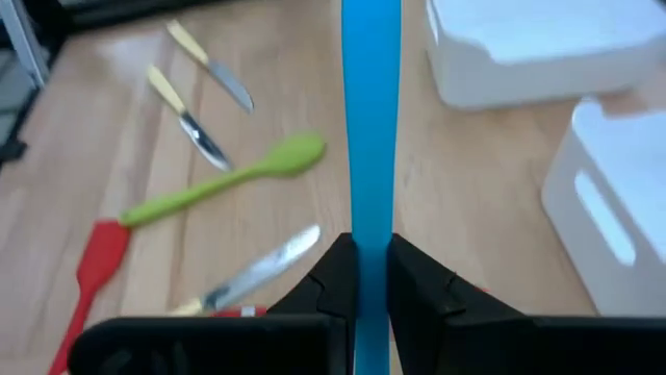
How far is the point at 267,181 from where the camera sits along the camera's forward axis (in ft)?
1.033

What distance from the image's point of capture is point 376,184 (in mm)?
96

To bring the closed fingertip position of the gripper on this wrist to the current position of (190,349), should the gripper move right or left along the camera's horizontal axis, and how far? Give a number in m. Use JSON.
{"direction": "left", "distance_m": 0.026}

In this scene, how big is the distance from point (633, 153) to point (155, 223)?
1.312ft

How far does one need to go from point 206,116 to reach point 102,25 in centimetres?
30.2

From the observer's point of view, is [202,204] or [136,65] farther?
[136,65]

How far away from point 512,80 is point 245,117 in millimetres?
262

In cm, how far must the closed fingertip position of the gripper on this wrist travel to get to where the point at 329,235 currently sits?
17.0

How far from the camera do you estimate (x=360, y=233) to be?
0.098 meters

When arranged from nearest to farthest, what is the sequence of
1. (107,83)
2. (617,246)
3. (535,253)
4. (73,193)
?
(617,246) → (535,253) → (73,193) → (107,83)

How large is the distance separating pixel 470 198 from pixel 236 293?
0.201 meters

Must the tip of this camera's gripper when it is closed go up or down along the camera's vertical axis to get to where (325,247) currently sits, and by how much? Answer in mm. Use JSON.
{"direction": "down", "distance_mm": 26}

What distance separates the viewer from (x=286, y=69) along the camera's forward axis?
15.76 inches

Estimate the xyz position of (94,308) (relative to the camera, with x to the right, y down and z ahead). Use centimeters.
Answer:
(-19.5, 9.5, 27.2)

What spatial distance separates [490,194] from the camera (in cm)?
27.5

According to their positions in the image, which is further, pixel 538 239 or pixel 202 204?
pixel 202 204

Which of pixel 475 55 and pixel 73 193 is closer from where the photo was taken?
pixel 475 55

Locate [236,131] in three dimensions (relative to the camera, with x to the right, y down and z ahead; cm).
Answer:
(-10.3, -6.3, 35.7)

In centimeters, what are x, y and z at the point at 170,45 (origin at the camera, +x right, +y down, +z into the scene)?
(-22.8, -20.3, 46.7)

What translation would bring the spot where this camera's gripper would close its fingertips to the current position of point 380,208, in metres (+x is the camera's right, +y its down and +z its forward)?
(0.003, -0.013, -0.012)

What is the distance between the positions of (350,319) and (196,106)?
0.384 metres

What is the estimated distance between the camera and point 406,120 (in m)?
0.330

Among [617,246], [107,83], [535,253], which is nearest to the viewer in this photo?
[617,246]

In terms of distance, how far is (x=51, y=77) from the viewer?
468 millimetres

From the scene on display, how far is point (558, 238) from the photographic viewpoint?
9.77 inches

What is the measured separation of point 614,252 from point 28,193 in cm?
50.8

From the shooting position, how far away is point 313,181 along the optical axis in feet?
1.009
